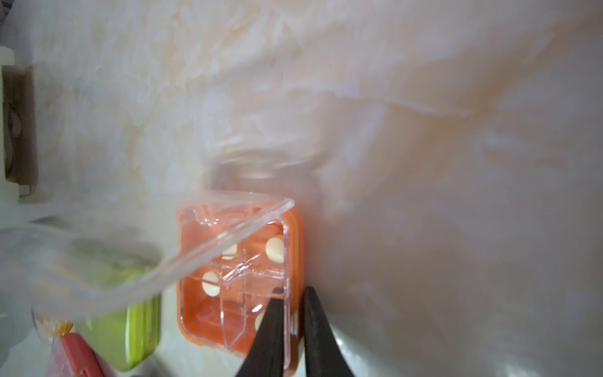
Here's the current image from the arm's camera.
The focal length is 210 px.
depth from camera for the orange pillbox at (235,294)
Approx. 10.0 centimetres.
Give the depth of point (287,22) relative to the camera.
Approx. 10.4 centimetres.
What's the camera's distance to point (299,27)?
Approx. 10.1 centimetres.
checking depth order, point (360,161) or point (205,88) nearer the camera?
Point (360,161).
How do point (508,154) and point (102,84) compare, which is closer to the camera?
Point (508,154).
